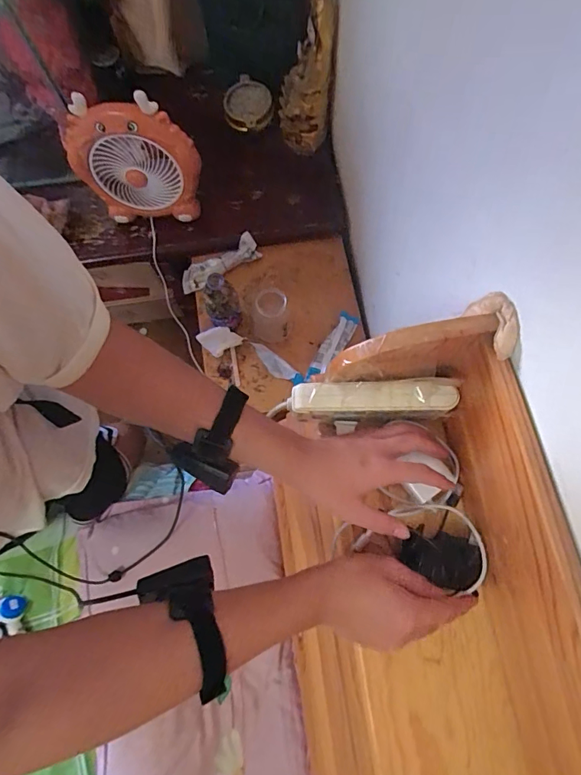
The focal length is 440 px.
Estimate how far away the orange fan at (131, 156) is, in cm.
89.5
